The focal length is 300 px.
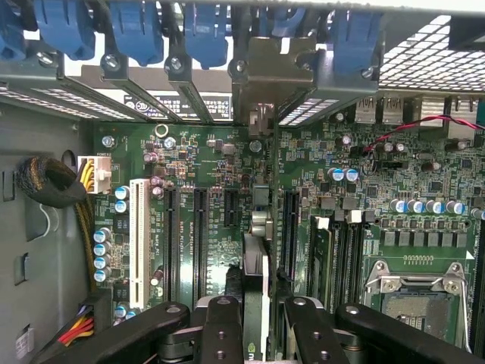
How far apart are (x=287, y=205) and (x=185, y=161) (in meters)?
0.08

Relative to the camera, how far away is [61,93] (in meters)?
0.12

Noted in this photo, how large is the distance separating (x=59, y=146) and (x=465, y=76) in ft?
0.72

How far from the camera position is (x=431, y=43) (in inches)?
4.13

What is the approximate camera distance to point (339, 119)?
7.65 inches

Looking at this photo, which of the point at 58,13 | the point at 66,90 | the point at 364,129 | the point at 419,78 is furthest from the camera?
the point at 364,129

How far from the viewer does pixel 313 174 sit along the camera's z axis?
0.21 meters

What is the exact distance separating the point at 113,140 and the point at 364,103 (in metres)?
0.17

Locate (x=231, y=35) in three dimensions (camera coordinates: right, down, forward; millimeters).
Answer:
(-3, -46, 91)

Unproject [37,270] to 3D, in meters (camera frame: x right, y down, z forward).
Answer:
(-0.111, 0.046, 0.161)

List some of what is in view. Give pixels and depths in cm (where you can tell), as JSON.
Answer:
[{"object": "green motherboard", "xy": [205, 162], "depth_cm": 20.5}, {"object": "gpu", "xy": [257, 262]}]

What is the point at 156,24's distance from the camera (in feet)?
0.27

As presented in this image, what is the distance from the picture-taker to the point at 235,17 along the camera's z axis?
87mm

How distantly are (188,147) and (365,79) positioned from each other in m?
0.13

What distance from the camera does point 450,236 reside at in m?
0.21

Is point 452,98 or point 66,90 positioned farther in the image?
point 452,98

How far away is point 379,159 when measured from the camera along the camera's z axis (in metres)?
0.21
